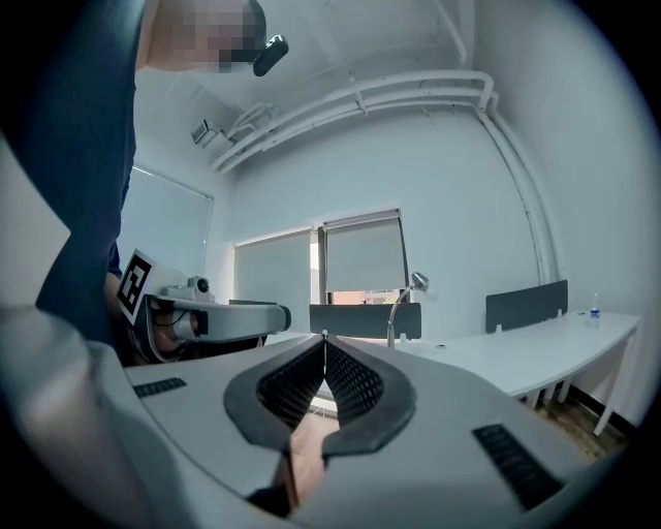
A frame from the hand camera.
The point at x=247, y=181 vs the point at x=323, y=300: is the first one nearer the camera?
no

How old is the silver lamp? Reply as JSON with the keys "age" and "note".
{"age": null, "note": "The lamp's age can't be told from the photo."}

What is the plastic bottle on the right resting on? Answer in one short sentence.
The bottle is on the white desk.

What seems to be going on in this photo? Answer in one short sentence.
A person in dark clothing seems to be handling gripper devices in a room, but the exact task isn't clear.

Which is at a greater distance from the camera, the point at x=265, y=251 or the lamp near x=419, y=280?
the point at x=265, y=251

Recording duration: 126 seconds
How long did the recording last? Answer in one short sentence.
The recording lasted 126 seconds.

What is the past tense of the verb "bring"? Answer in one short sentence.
The past tense of "bring" is "brought".

